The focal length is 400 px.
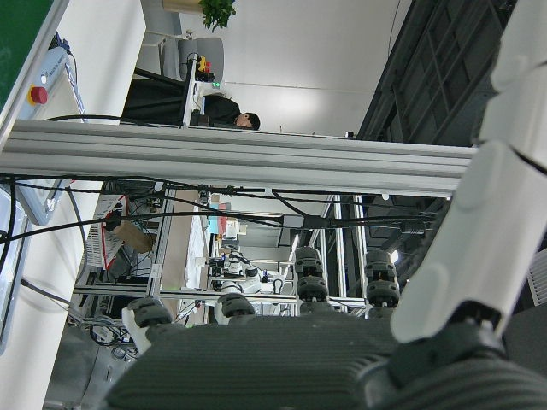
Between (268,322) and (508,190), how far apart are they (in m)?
0.088

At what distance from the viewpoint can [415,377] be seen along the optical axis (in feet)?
0.345

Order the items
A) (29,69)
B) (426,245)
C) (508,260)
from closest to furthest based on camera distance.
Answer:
(508,260) < (426,245) < (29,69)

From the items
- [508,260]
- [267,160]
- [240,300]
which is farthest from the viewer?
[267,160]

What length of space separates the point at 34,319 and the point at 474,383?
0.984 m

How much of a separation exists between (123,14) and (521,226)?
149.3 centimetres

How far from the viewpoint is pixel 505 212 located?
10.3 centimetres

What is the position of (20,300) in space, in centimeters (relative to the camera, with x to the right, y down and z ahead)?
(-51.8, 18.8, 80.3)

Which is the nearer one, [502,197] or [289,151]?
[502,197]

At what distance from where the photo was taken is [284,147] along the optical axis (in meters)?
0.479

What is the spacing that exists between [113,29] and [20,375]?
3.251 feet

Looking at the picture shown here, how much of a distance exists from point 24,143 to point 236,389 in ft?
1.516

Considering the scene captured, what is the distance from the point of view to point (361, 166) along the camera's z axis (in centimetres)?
47.4

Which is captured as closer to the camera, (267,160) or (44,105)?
(267,160)

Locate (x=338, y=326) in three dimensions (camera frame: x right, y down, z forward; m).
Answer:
(0.023, 0.042, 0.140)

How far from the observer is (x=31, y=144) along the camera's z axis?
45.2cm

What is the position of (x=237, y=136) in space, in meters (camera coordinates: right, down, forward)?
(-0.045, -0.087, 0.482)

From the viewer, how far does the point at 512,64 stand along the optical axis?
0.401 ft

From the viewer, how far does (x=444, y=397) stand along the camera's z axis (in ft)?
0.302

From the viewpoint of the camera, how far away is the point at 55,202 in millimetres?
761

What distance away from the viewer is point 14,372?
79.6 cm

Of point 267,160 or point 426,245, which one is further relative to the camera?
point 267,160

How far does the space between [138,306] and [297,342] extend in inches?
5.26
